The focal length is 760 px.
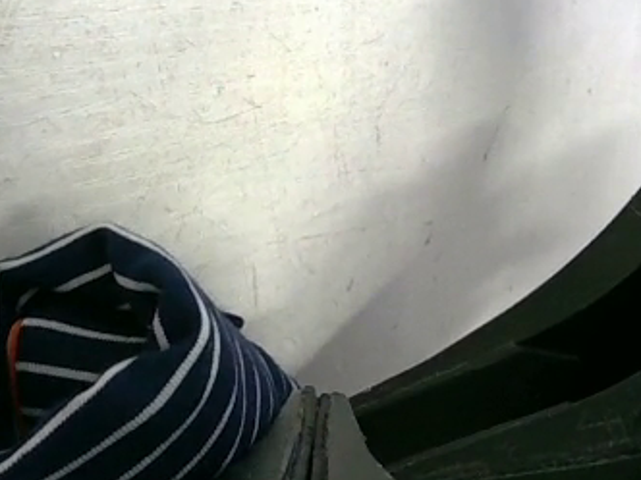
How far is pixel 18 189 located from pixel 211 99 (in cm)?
4.5

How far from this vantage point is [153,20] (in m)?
0.14

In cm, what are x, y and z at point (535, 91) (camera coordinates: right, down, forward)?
(7.4, -5.0, 26.2)

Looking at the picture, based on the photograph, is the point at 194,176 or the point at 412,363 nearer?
the point at 194,176

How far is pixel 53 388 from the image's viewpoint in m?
0.12

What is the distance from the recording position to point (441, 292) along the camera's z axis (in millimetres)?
244

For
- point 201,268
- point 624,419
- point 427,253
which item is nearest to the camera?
point 624,419

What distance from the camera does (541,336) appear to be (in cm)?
17.4

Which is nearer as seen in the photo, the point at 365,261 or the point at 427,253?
the point at 365,261

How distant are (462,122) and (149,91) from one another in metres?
0.11

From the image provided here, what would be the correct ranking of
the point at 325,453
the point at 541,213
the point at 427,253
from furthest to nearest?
the point at 541,213, the point at 427,253, the point at 325,453

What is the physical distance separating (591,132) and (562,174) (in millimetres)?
26

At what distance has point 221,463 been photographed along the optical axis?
0.11 metres

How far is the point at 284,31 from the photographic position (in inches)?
6.70

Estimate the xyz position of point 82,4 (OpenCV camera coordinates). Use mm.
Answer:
(-40, -39, 134)

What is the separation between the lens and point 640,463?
0.496 ft

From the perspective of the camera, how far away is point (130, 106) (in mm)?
145

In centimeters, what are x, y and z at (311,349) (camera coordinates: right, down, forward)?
(-0.2, 2.9, 20.1)

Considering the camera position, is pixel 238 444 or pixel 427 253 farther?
pixel 427 253

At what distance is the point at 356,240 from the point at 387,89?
4.0cm

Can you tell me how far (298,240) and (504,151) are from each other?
10.0 cm

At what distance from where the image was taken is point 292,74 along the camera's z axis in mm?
174
